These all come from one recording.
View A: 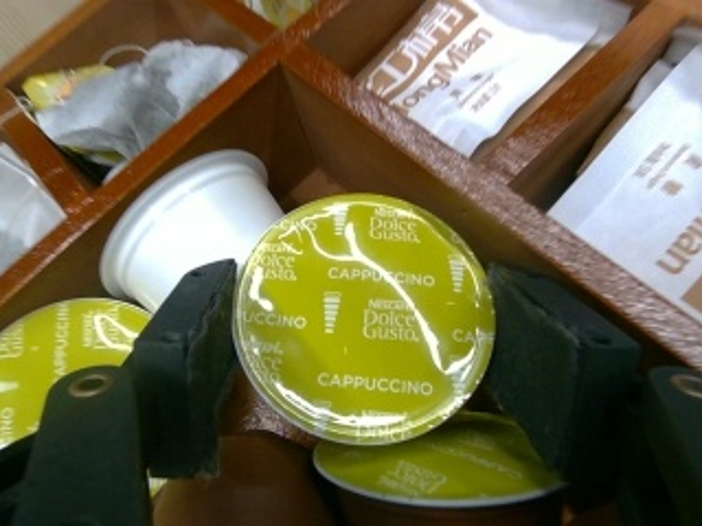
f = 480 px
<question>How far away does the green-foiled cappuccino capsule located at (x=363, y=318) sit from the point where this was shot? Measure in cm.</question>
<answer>8 centimeters.</answer>
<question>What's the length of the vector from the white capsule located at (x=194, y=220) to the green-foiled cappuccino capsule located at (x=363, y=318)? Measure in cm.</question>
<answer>5 centimeters.</answer>
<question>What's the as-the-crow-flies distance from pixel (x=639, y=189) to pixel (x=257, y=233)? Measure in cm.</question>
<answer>8 centimeters.</answer>
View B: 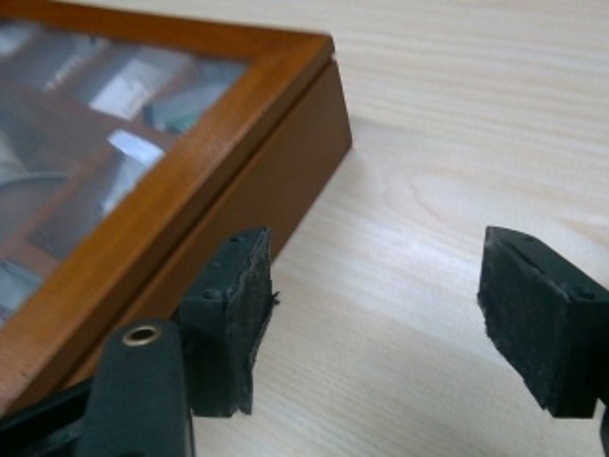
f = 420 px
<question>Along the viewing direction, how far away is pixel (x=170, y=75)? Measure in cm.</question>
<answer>20 centimeters.</answer>
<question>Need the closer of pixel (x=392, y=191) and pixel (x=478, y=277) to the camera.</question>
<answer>Pixel (x=478, y=277).</answer>
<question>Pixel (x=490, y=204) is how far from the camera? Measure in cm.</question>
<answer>18 centimeters.</answer>
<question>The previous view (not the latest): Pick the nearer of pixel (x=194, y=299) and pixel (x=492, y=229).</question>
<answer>Pixel (x=194, y=299).</answer>
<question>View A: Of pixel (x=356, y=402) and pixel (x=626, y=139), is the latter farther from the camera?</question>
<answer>Yes.</answer>
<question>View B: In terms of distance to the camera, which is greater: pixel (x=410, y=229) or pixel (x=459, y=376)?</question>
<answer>Pixel (x=410, y=229).</answer>
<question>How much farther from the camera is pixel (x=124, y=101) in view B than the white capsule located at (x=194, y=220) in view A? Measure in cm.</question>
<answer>9 centimeters.</answer>
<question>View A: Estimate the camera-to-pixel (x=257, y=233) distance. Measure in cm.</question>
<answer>11 centimeters.</answer>
